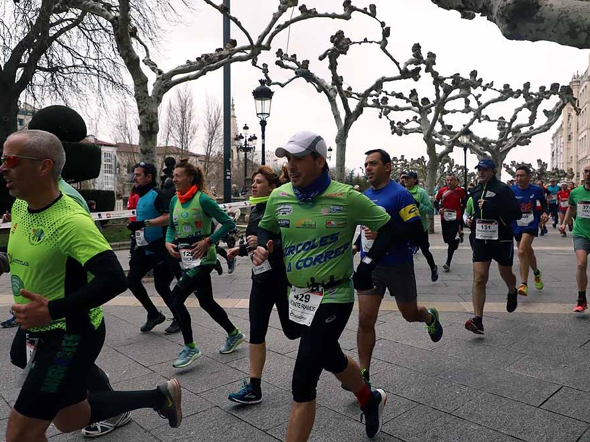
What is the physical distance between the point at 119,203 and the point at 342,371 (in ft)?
81.0

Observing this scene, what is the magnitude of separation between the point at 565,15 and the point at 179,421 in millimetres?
3979

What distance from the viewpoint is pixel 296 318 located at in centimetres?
284

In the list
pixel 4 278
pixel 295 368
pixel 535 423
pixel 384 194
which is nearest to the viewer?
pixel 295 368

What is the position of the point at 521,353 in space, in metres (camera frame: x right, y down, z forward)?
(2.13, 1.24, 4.63)

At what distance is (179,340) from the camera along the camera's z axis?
527 centimetres

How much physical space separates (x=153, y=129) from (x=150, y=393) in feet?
31.9

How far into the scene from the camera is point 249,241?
331cm

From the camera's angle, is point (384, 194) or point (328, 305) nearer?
point (328, 305)

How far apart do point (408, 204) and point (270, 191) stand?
46.1 inches

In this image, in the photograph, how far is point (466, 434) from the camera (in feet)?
10.1

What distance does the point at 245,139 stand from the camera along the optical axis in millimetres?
27875

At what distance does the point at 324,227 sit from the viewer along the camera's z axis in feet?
9.16

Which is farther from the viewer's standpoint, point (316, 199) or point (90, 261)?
point (316, 199)

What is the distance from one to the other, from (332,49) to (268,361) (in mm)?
13387

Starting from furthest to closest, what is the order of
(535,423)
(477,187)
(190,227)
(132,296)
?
(132,296)
(477,187)
(190,227)
(535,423)

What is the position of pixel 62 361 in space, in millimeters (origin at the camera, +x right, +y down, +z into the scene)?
(-1029, 621, 2210)

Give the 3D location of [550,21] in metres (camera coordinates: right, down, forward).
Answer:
(1.99, -1.56, 3.84)

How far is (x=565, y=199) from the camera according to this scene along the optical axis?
1955 cm

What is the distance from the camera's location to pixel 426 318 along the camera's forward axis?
170 inches

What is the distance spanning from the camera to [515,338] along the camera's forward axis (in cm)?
511

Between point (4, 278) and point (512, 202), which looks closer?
point (512, 202)

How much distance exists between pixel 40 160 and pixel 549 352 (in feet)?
14.9
